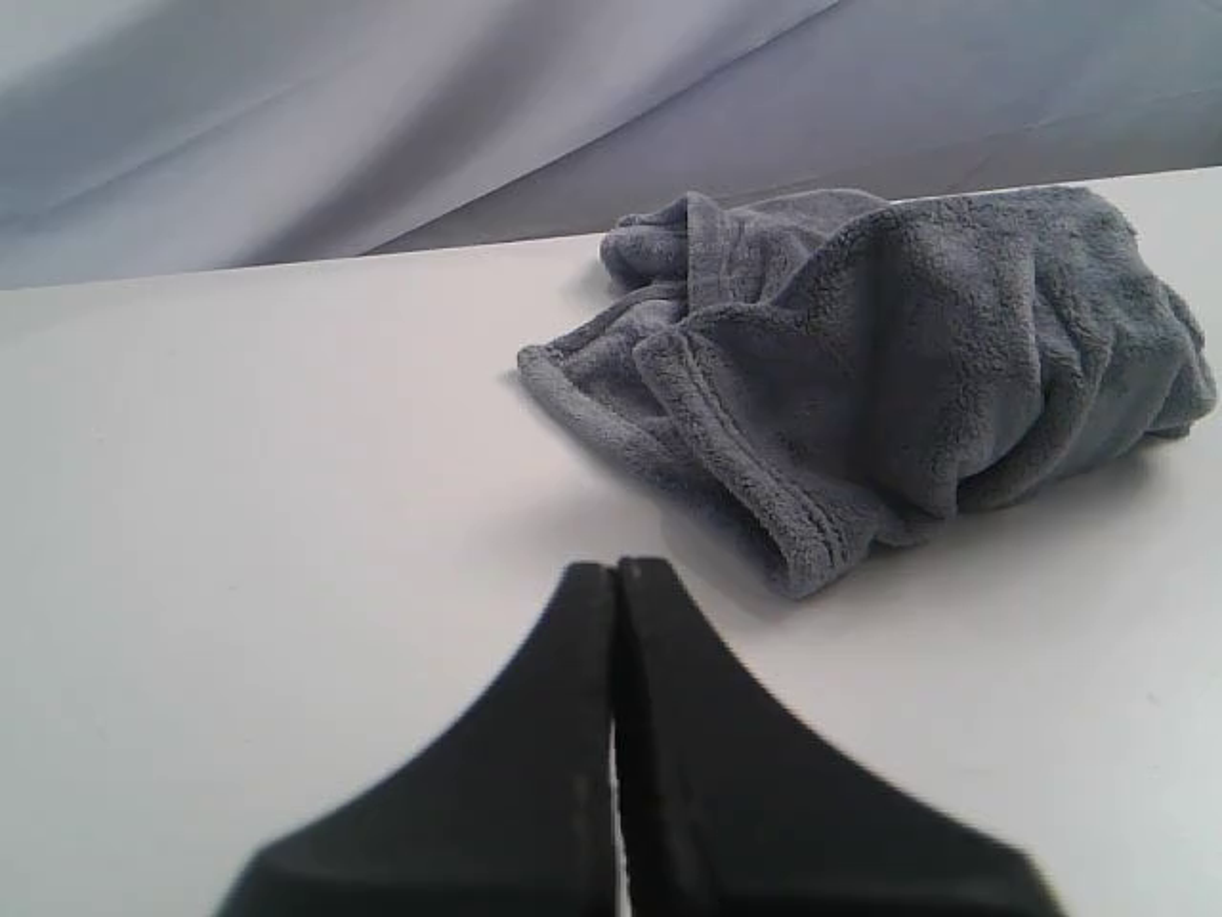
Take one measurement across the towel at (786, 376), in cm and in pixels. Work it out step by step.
Real size ≈ 24.4 cm
Edge pixels: (597, 457), (1133, 230)
Apparent size = √((1133 - 597)² + (457 - 230)²) = 582 px
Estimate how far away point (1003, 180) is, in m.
1.125
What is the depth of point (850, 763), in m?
0.072
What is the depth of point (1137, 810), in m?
0.278
